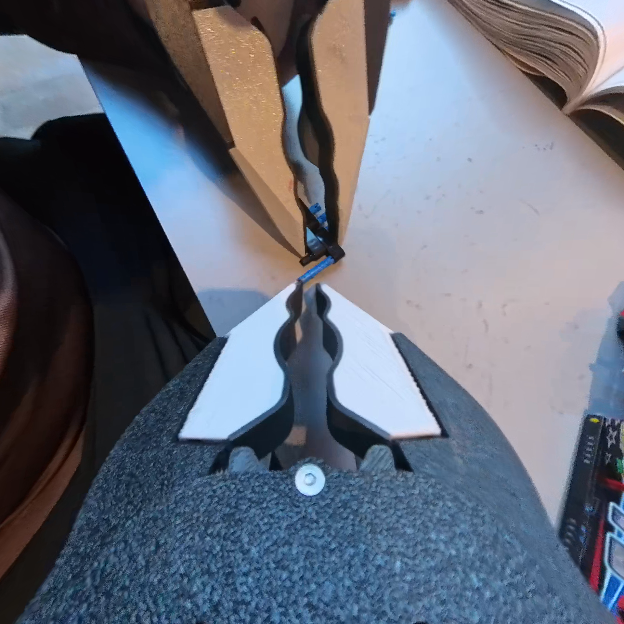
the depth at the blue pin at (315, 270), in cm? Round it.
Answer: 15 centimeters
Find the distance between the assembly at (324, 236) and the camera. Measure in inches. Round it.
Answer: 6 inches
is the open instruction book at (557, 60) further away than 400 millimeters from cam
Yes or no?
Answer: no
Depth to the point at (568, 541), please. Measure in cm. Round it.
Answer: 13 centimeters
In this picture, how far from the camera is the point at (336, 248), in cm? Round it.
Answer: 16 centimeters
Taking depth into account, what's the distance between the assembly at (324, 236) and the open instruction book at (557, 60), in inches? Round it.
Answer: 9 inches
